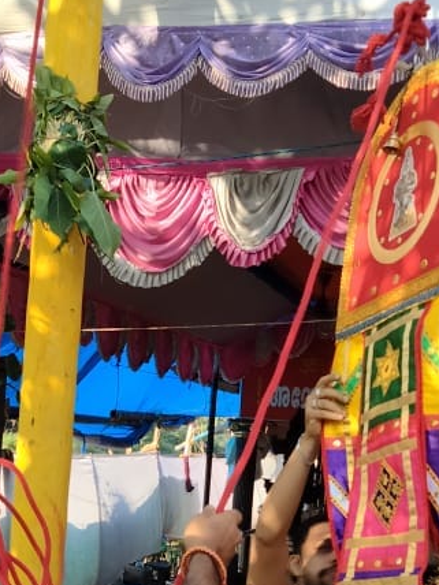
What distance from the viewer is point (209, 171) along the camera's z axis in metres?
3.87

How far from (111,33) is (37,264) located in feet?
3.28

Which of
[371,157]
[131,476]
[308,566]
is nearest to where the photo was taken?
[371,157]

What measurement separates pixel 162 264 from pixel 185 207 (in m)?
0.24

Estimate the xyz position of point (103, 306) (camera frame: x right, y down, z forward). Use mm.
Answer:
(-874, 113, 7390)

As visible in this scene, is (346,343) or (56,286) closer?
(346,343)

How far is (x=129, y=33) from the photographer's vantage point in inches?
144

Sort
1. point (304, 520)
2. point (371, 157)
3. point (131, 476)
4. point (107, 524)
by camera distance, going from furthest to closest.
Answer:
1. point (131, 476)
2. point (107, 524)
3. point (304, 520)
4. point (371, 157)

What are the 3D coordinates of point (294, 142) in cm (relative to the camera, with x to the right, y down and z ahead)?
(29, -58, 406)

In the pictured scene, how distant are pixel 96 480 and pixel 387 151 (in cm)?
896

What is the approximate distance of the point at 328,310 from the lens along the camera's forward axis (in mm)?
7062

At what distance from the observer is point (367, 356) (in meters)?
2.05

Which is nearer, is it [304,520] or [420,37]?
[420,37]

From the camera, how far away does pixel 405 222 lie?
2.01m

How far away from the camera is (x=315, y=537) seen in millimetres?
2794

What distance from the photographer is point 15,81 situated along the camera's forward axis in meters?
3.67

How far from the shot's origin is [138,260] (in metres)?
3.95

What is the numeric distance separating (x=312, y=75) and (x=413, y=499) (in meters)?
2.61

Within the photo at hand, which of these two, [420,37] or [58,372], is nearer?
[420,37]

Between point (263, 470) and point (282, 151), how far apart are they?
975cm

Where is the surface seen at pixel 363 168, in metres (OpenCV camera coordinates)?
(0.32, -0.27, 2.28)

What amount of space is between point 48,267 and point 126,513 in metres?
8.53

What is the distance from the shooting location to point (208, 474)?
930cm
